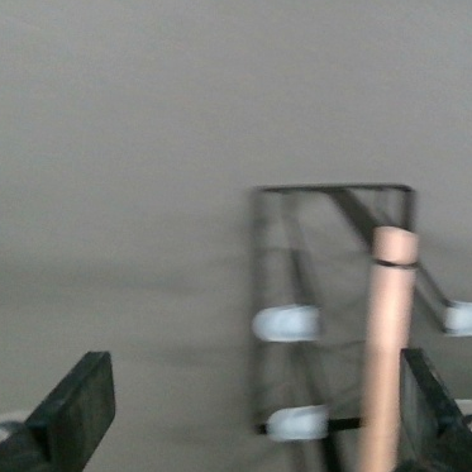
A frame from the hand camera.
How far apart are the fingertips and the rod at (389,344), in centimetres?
Approx. 9.9 cm.
